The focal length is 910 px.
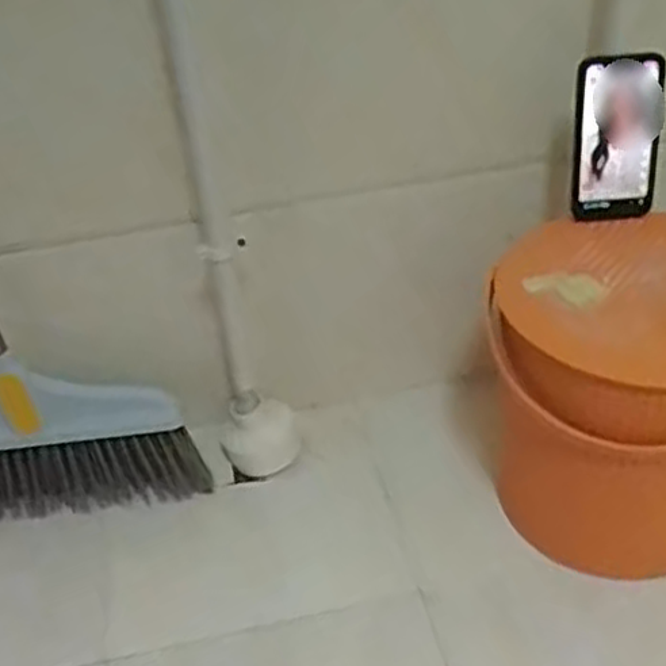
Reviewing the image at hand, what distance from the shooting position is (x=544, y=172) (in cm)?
94.9

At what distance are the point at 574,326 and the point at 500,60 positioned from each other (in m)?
0.300

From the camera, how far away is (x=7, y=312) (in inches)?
35.73

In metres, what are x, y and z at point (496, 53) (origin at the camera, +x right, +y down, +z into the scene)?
(0.162, -0.277, 0.906)

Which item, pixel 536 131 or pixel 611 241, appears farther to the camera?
pixel 536 131

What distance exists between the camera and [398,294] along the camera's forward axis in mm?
992

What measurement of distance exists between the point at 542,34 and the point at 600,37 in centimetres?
6.0

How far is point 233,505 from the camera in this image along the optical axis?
3.183 ft

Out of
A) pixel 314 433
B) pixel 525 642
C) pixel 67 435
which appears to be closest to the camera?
pixel 525 642

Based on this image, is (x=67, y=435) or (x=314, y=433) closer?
(x=67, y=435)

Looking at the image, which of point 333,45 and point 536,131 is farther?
point 536,131

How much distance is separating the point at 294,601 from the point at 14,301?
1.346 ft

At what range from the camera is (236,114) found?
87.3cm

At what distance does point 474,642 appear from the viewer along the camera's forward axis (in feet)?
2.743

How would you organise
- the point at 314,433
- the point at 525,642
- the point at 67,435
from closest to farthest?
the point at 525,642
the point at 67,435
the point at 314,433

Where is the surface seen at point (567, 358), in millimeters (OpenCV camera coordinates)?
(198, 21, 769)

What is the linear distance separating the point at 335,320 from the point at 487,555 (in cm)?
29.3

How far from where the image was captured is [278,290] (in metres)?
0.937

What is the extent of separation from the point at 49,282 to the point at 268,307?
0.723 ft

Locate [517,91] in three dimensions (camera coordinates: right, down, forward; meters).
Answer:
(0.189, -0.247, 0.933)

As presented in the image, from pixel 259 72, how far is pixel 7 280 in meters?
0.318

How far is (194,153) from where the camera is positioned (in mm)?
908

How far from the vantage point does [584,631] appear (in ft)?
2.703
